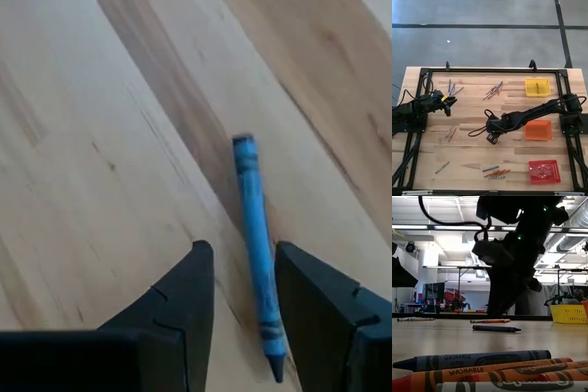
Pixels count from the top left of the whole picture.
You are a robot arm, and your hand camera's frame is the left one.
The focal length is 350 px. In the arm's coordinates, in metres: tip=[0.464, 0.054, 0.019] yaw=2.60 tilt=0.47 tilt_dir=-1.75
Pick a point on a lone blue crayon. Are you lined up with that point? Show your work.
Lone blue crayon: pixel (255, 251)
Where the gripper would land: (255, 251)
Offset right in the image ≈ 0.000 m
Offset up in the image ≈ 0.000 m
Image right, in the arm's axes = (cos(yaw), sin(yaw)) = (cos(2.60), sin(2.60)) = (-0.857, 0.516)
Image up, in the arm's axes = (-sin(yaw), cos(yaw)) = (-0.516, -0.857)
Move = offset right * image right + offset up * image up = 0.000 * (-0.857, 0.516) + 0.000 * (-0.516, -0.857) = (0.000, 0.000) m
New position = tip + move = (0.464, 0.054) + (0.000, 0.000) = (0.464, 0.054) m
Distance to move = sqrt(0.000^2 + 0.000^2) = 0.000 m
Lined up (within 0.02 m)? 0.000 < 0.02, so yes
